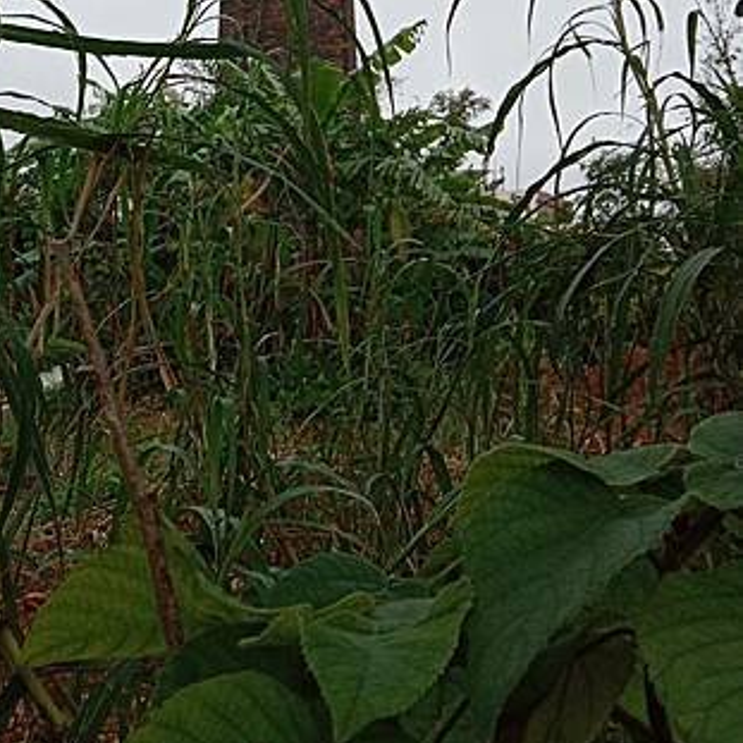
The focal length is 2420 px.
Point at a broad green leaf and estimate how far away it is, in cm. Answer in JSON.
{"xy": [541, 557], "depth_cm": 153.9}
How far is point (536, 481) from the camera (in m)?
1.583
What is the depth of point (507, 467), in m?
1.591
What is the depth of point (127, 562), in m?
1.755
